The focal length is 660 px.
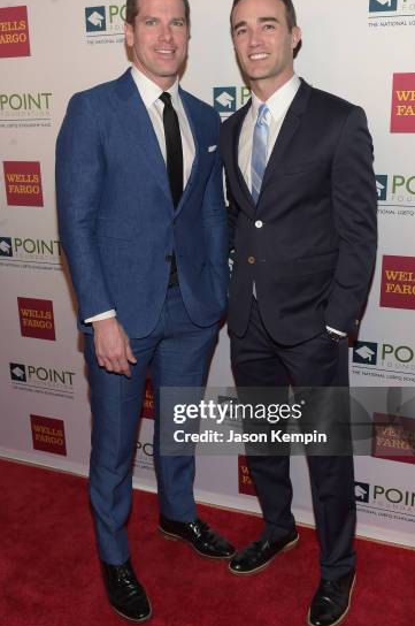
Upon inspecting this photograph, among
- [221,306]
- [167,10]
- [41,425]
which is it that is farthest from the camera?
[41,425]

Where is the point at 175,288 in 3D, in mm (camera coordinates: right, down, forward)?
(-117, -90, 2416)

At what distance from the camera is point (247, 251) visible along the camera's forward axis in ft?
7.76

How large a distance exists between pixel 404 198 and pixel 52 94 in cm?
166

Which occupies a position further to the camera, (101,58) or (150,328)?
(101,58)

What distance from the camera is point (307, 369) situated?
92.6 inches

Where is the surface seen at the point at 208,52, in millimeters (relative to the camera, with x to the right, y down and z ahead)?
(5, -1079, 2728)

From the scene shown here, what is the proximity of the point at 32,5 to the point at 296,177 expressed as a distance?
1631 millimetres

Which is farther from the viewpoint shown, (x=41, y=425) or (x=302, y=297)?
(x=41, y=425)

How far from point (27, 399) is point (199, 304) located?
157cm

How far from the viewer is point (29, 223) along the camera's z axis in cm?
331

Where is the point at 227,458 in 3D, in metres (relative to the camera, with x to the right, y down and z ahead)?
(0.09, 0.70, 3.22)

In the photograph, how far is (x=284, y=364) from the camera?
2.44 m

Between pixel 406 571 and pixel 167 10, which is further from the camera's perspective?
pixel 406 571

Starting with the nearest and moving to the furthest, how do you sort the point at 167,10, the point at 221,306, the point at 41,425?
the point at 167,10 → the point at 221,306 → the point at 41,425

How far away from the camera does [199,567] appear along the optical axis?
2.77 metres

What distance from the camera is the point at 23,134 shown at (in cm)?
318

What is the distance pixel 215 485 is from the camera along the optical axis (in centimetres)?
327

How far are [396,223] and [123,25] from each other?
4.67 feet

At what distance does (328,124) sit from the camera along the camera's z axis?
7.09ft

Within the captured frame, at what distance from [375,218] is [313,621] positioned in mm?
1463

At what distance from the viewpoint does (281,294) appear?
2319mm

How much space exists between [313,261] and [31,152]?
5.35 ft
